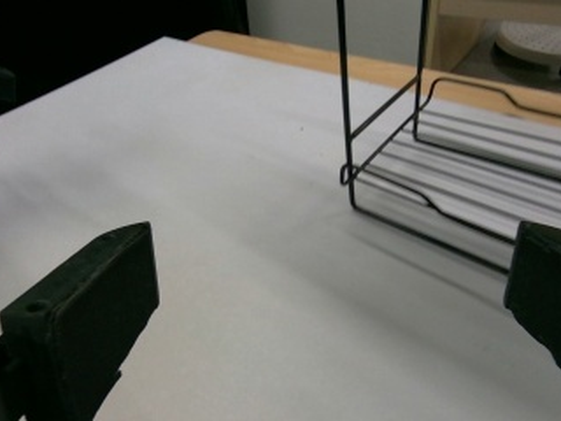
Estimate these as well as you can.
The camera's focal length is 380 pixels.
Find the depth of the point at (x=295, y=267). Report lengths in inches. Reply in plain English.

The z-distance from the camera to the point at (x=295, y=267) is 10.6 inches.

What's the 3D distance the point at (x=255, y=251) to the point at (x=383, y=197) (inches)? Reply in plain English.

The estimated distance from the point at (x=383, y=197) to the point at (x=255, y=251) is 4.4 inches.

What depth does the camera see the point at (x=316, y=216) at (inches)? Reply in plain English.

The picture puts the point at (x=316, y=216) at a depth of 11.9 inches.

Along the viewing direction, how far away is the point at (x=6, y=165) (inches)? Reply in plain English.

In this image, the depth of the point at (x=6, y=165) is roughly 17.0 inches.

